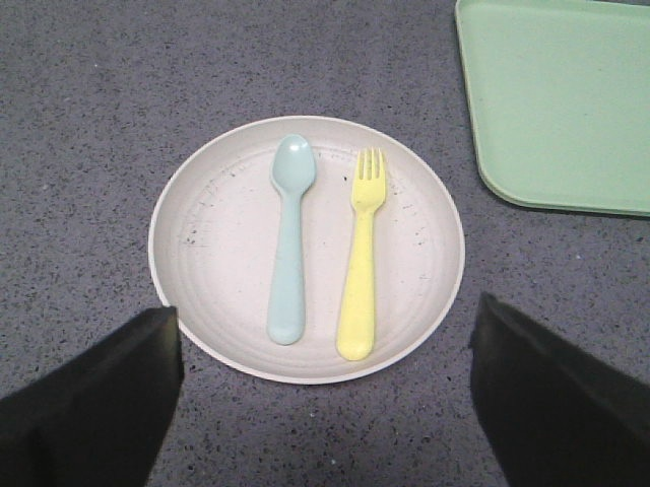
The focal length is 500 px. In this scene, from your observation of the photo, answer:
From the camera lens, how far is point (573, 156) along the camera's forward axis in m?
0.402

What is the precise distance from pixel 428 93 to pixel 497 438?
1.223 ft

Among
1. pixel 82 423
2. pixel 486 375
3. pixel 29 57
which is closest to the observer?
pixel 82 423

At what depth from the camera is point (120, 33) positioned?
1.474 feet

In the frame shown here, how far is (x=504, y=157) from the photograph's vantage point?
1.298 ft

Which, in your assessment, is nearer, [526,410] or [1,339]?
[526,410]

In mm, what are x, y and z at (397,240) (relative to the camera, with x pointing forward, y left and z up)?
(348, -50, -14)

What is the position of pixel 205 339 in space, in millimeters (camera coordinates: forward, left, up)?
(279, 67, -66)

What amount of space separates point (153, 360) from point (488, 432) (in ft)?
0.228

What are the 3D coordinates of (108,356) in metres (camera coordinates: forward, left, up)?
(0.086, 0.037, -0.023)

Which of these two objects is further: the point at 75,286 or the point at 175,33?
the point at 175,33

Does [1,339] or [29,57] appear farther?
[29,57]

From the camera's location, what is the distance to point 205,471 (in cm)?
25.8

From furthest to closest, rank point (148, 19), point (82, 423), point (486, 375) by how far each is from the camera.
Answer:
point (148, 19) > point (486, 375) > point (82, 423)

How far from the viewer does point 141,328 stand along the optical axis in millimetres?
98

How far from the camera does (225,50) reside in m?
0.448

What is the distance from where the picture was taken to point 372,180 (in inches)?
14.37

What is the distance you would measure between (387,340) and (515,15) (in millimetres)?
379

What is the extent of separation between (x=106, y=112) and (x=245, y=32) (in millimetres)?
149

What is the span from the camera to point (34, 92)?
1.314 ft

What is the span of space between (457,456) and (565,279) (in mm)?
144

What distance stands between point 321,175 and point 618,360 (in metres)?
0.229

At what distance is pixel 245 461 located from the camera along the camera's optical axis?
26.2cm
